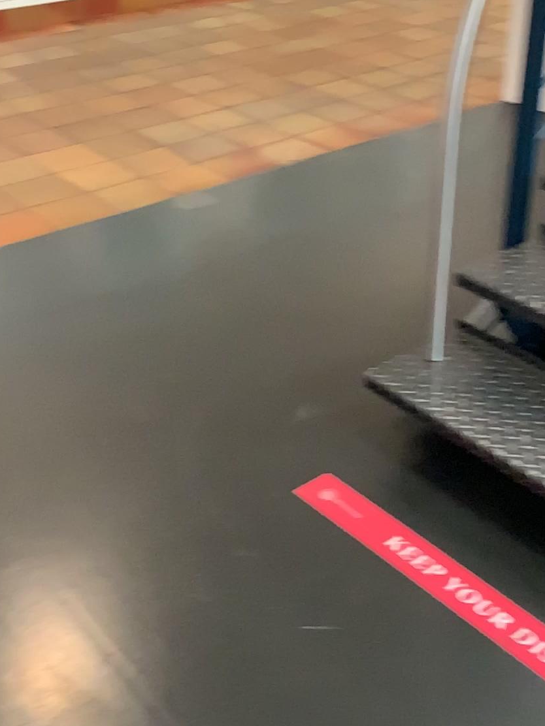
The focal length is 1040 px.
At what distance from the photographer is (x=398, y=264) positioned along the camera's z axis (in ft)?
10.9

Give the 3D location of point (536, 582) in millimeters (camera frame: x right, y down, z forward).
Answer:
(519, 432, 2048)

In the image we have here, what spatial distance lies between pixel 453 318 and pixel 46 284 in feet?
4.43

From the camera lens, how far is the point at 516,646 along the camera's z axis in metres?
1.92

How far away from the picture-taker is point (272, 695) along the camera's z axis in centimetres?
184

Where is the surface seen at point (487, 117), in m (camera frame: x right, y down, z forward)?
(0.97, -1.10, 4.61)

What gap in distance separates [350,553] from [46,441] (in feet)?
2.68

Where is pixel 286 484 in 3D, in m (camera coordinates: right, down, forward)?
(0.03, 0.27, 2.35)

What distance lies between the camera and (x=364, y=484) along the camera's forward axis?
234cm

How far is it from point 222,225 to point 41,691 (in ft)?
6.74

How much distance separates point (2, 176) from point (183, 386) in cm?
173

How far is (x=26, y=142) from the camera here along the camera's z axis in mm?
4330

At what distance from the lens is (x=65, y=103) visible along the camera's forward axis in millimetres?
4747

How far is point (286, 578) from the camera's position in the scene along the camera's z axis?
6.87ft

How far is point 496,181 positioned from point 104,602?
93.0 inches

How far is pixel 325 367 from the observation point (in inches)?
110

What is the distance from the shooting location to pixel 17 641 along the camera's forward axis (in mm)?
1960
